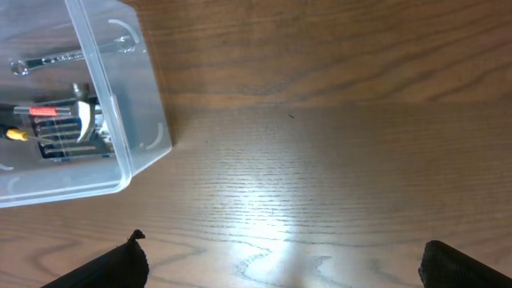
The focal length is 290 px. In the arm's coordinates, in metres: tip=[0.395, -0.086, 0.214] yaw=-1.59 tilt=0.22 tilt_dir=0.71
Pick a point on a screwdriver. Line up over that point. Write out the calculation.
Screwdriver: pixel (16, 137)
Spot straight below the gripper: (314, 138)
Offset right in the picture ≈ -0.379 m
Offset up in the picture ≈ -0.013 m
Picture right, in the arm's axes = (cos(yaw), sin(yaw)) = (cos(-1.59), sin(-1.59)) = (-0.019, -1.000)
Picture up, in the arm's axes = (-sin(yaw), cos(yaw)) = (1.000, -0.019)
Move = offset right × picture right + offset up × picture up = -0.379 × (-0.019, -1.000) + (-0.013) × (1.000, -0.019) = (-0.006, 0.379) m
Goal = tip + move = (0.395, -0.086) + (-0.006, 0.379) = (0.389, 0.293) m
Length of the move = √((-0.006)² + 0.379²) = 0.379 m
Lined up before the move (within 0.02 m)? 0.379 ≥ 0.02, so no
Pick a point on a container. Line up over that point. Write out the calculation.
Container: pixel (48, 27)
Spot straight below the gripper: (314, 138)
Offset right in the picture ≈ -0.306 m
Offset up in the picture ≈ 0.117 m
Picture right, in the arm's axes = (cos(yaw), sin(yaw)) = (cos(-1.59), sin(-1.59)) = (-0.019, -1.000)
Picture up, in the arm's axes = (-sin(yaw), cos(yaw)) = (1.000, -0.019)
Move = offset right × picture right + offset up × picture up = -0.306 × (-0.019, -1.000) + 0.117 × (1.000, -0.019) = (0.123, 0.304) m
Goal = tip + move = (0.395, -0.086) + (0.123, 0.304) = (0.518, 0.218) m
Length of the move = √(0.123² + 0.304²) = 0.328 m
Lined up before the move (within 0.02 m)? 0.328 ≥ 0.02, so no
